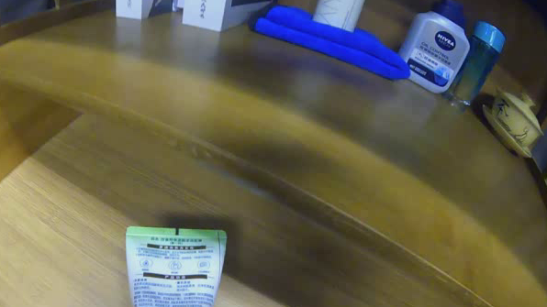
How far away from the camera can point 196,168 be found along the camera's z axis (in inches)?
10.08

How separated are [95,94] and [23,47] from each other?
124 millimetres

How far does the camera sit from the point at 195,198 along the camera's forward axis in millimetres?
230

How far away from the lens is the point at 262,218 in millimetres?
234

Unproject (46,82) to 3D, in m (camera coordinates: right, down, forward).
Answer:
(-0.115, -0.054, 0.126)

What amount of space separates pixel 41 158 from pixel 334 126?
24.5 centimetres

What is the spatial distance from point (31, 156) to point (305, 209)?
0.254m

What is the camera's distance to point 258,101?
0.496ft

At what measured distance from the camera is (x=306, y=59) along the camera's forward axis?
0.228 meters

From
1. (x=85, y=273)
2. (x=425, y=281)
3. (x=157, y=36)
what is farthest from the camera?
(x=157, y=36)

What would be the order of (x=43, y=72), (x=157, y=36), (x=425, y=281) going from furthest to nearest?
(x=157, y=36)
(x=43, y=72)
(x=425, y=281)

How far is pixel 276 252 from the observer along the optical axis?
21.3 centimetres

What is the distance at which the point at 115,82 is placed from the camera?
0.446 ft

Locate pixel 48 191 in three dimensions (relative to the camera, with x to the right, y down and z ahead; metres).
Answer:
(-0.180, 0.028, 0.193)

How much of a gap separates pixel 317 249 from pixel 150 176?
15.3 cm

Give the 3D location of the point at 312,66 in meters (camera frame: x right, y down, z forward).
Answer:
(0.033, -0.075, 0.217)

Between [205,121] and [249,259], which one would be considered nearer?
[205,121]

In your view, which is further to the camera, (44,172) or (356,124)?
(44,172)

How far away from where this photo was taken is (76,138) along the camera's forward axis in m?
0.246

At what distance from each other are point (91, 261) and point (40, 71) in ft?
0.494

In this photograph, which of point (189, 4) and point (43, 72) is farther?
point (189, 4)

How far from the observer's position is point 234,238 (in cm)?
21.2

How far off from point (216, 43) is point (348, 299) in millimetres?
236
